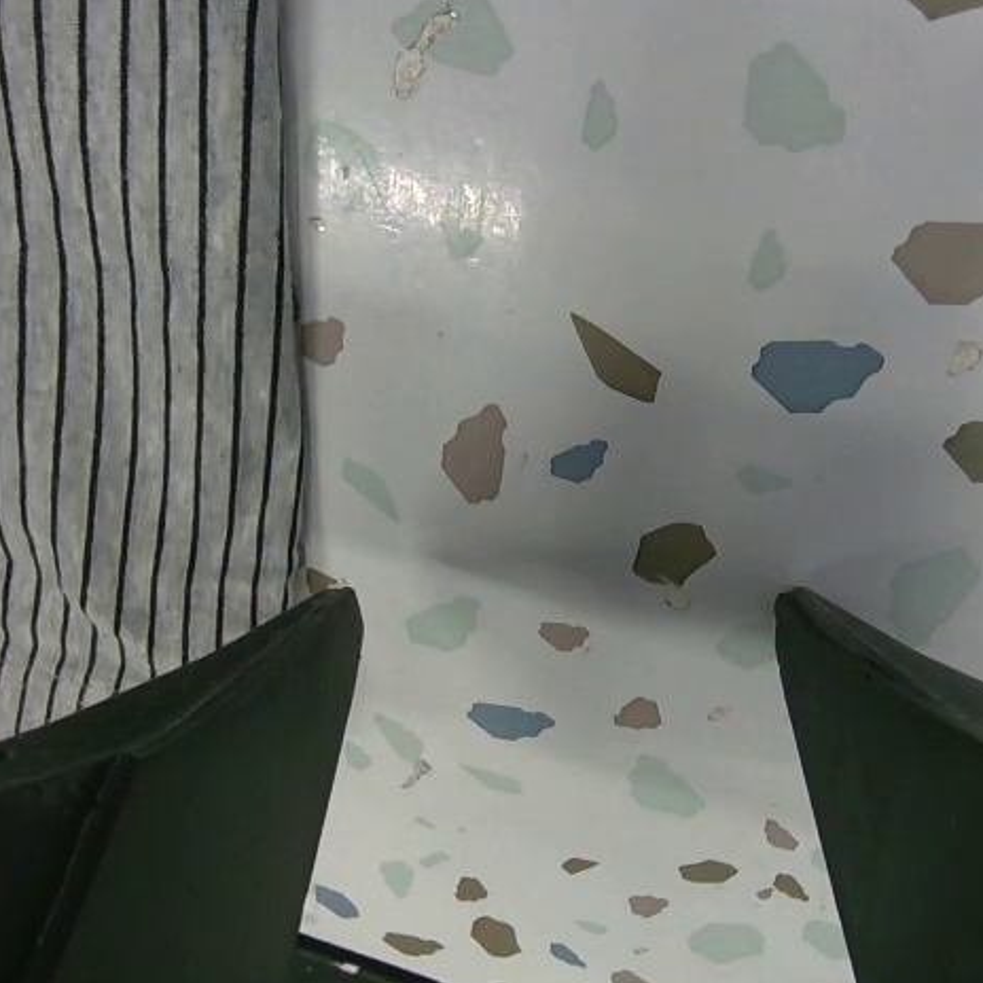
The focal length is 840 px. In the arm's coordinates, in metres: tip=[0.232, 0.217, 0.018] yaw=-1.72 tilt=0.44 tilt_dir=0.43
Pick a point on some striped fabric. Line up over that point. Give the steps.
Striped fabric: pixel (92, 390)
Spot straight below the gripper: (579, 571)
Gap right in the image ≈ -0.097 m
Gap up in the image ≈ 0.030 m
Image right, in the arm's axes = (cos(yaw), sin(yaw)) = (cos(-1.72), sin(-1.72)) = (-0.149, -0.989)
Image up, in the arm's axes = (-sin(yaw), cos(yaw)) = (0.989, -0.149)
Move = gap right × image right + gap up × image up = -0.097 × (-0.149, -0.989) + 0.030 × (0.989, -0.149) = (0.044, 0.091) m
New position = tip + move = (0.232, 0.217) + (0.044, 0.091) = (0.276, 0.308) m
Distance to move = √(0.044² + 0.091²) = 0.101 m
Lined up before moving (within 0.02 m)? 0.101 ≥ 0.02, so no
